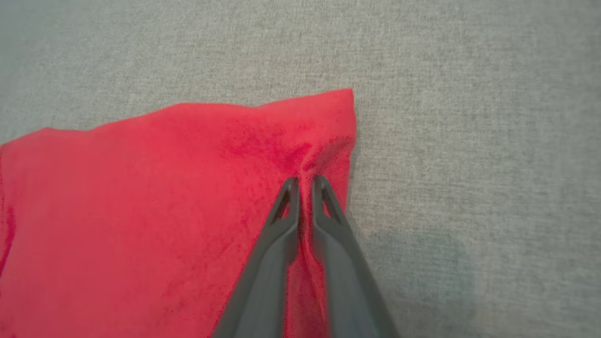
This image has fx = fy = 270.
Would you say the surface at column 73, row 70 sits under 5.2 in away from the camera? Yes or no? No.
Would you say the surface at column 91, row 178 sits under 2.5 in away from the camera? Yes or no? No.
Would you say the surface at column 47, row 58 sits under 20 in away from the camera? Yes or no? Yes.
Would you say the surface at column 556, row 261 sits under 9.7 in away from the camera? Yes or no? Yes.
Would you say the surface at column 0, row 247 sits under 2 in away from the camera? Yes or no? No.
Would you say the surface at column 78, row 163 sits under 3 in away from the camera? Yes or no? No.
